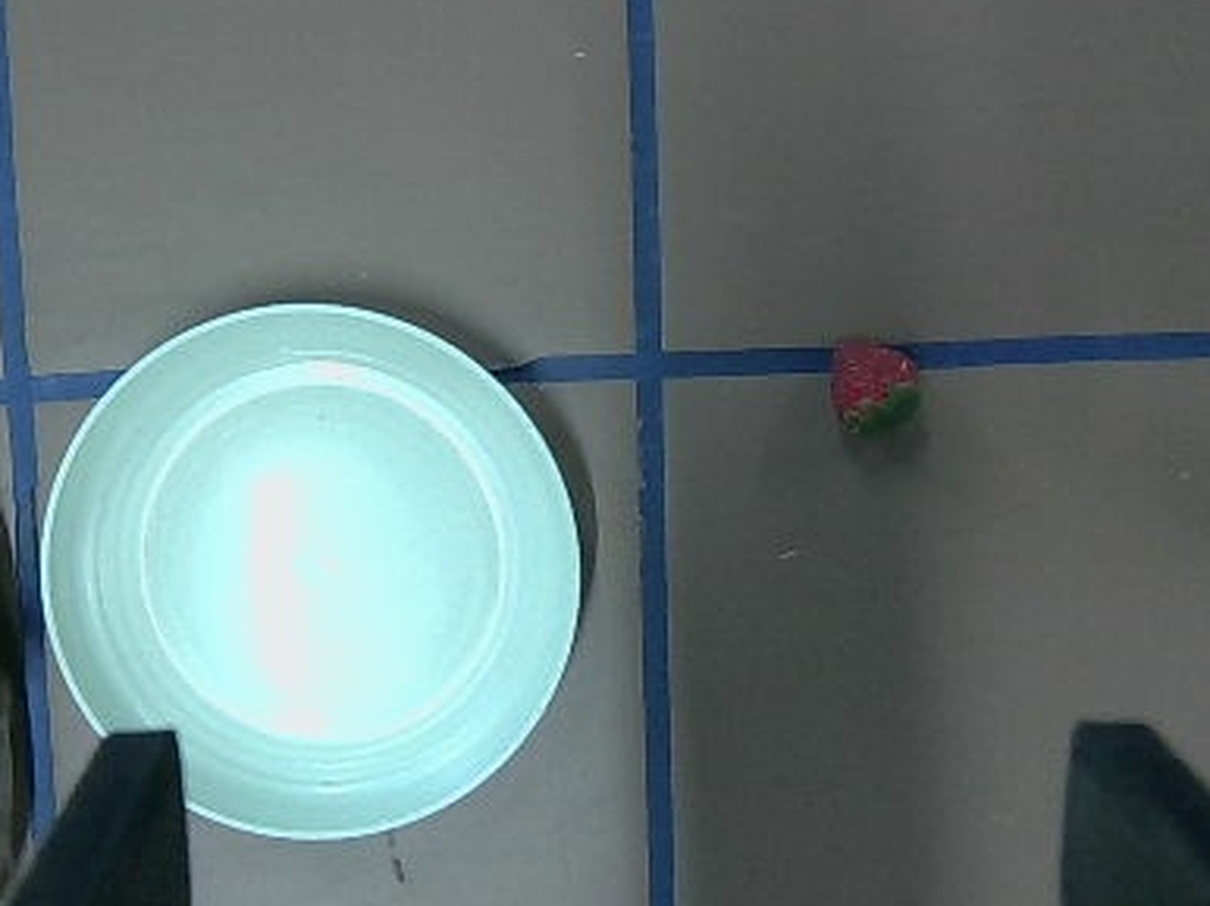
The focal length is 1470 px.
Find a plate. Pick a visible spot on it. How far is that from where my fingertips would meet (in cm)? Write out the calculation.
Where the fingertips would meet: pixel (622, 757), depth ~ 15.9 cm
Plate: pixel (315, 562), depth ~ 55.1 cm
Forward = object depth - fingertip depth = 55.1 - 15.9 = 39.2 cm
Right of the fingertips ~ -8.8 cm
Down from the fingertips ~ 2.2 cm
Distance = sqrt(forward**2 + right**2 + down**2) = sqrt(39.2**2 + (-8.8)**2 + 2.2**2) = 40.2 cm
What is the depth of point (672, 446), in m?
0.550
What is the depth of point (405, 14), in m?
0.537
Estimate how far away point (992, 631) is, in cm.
55.4
